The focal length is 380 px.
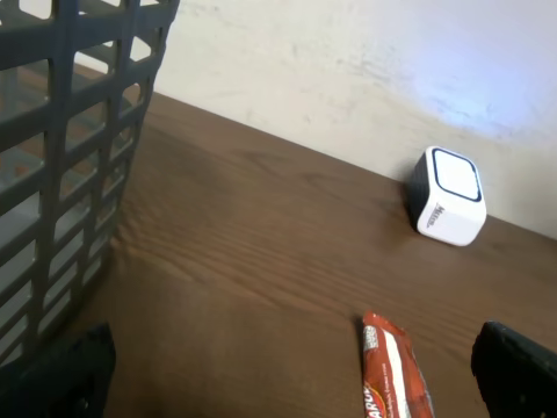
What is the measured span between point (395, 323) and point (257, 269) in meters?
0.14

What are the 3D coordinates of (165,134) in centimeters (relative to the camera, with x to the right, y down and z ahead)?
(-14.6, -9.7, 49.3)

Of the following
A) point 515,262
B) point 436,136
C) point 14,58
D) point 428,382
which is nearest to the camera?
point 14,58

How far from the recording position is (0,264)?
0.13m

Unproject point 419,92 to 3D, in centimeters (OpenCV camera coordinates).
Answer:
(20.6, -17.1, 54.3)

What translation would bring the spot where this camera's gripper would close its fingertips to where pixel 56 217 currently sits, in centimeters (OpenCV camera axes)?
(-9.0, -3.0, 5.5)

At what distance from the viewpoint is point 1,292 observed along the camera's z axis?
13.7cm

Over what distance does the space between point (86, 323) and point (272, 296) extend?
14.3 centimetres

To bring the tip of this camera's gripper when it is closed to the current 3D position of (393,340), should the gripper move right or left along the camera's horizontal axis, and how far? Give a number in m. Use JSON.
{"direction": "right", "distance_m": 0.092}

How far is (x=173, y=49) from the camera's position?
551mm

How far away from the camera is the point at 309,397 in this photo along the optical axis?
264mm

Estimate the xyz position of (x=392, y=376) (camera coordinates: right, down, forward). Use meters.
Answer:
(0.085, 0.125, 0.275)

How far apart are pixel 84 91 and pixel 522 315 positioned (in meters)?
0.49

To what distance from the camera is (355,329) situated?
1.079 feet

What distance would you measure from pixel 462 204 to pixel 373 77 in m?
0.22

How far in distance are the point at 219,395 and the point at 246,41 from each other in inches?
18.09

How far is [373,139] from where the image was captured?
58.9cm

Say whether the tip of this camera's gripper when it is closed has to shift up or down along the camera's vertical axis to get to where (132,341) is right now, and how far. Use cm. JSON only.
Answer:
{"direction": "down", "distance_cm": 5.5}

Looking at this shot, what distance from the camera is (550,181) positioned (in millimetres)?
592

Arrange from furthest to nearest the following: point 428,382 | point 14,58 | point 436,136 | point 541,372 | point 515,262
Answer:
point 436,136, point 515,262, point 428,382, point 14,58, point 541,372

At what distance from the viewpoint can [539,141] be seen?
0.56 meters

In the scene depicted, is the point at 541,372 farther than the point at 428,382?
No

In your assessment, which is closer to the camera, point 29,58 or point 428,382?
point 29,58

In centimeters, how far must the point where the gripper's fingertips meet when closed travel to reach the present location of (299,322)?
23.0

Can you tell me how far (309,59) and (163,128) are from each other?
0.23 meters

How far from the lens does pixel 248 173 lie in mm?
482

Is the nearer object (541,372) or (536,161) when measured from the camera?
(541,372)
